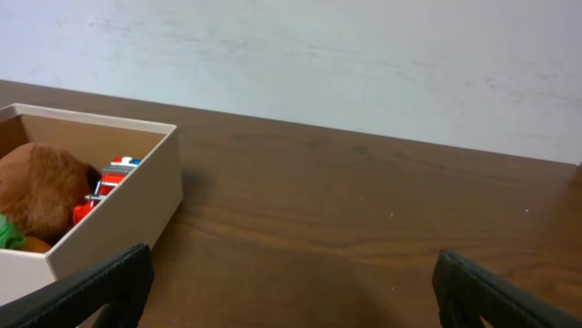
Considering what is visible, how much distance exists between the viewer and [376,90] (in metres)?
0.560

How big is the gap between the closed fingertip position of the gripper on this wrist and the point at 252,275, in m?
0.210

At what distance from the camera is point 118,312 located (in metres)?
0.083

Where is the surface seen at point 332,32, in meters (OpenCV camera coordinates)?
(0.077, -0.229, 0.517)

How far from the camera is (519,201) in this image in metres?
0.454

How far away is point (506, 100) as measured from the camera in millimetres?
544

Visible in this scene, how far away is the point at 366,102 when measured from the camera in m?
0.575

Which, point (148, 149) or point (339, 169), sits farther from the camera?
point (339, 169)

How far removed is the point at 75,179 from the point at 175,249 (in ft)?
0.379

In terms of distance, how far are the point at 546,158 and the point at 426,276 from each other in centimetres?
48.8

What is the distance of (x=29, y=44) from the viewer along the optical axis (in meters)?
0.589

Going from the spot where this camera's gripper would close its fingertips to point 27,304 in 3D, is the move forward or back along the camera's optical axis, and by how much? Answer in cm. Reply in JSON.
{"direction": "back", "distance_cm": 3.2}

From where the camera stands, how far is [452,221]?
393 mm

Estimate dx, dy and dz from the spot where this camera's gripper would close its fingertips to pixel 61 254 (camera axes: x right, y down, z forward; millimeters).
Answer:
(-134, 19, 78)

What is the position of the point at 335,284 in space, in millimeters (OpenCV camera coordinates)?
(46, 120, 290)

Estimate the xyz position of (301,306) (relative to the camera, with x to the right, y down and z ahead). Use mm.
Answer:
(12, 130, 266)

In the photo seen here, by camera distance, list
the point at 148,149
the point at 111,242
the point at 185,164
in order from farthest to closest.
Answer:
the point at 185,164 → the point at 148,149 → the point at 111,242

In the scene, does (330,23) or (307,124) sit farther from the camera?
(307,124)

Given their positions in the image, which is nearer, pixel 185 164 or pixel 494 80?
pixel 185 164

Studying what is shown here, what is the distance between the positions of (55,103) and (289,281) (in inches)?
22.75

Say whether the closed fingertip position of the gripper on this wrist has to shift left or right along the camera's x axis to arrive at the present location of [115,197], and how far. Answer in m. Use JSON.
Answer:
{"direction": "left", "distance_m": 0.130}

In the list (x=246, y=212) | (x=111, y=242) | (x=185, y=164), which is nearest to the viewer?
(x=111, y=242)

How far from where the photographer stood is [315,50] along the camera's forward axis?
1.755ft

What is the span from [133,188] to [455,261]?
9.49 inches

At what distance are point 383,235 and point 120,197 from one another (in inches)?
11.20

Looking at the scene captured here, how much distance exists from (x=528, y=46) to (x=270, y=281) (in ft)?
1.868

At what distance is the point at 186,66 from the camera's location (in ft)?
1.891
